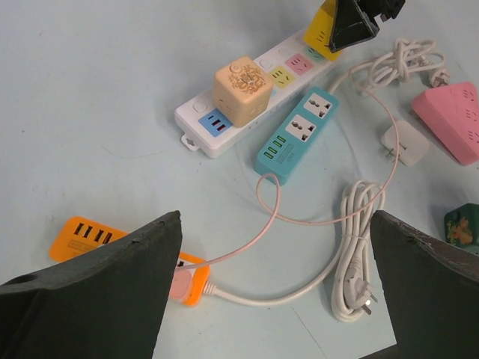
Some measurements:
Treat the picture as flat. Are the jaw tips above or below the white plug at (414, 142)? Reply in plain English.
The jaw tips appear below the white plug at (414, 142) in the picture.
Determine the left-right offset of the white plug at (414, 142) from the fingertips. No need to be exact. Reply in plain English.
Something like 208 mm right.
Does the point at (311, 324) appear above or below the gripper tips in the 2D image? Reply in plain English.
In the 2D image, the point at (311, 324) is below the gripper tips.
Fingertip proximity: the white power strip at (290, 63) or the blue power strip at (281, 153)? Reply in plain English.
I'd say the blue power strip.
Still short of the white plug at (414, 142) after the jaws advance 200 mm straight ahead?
Yes
